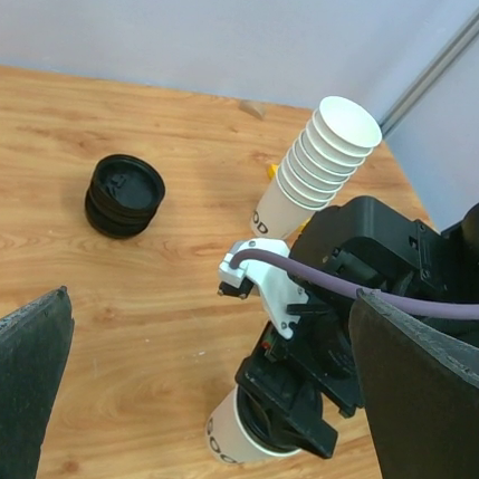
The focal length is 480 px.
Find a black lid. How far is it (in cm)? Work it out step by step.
Position in the image: (125, 189)
Endpoints: (103, 234), (140, 160)
Apparent size = √((140 − 103)² + (234 − 160)²) = 83 px
True size ≈ 10.7 cm
Distance from the camera = focal length × true size / apparent size = 480 × 10.7 / 83 = 61.9 cm
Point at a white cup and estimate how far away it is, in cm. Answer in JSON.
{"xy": [280, 214], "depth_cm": 69.0}
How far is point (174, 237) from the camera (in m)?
0.683
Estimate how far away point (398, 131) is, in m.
1.111
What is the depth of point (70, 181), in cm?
66.4
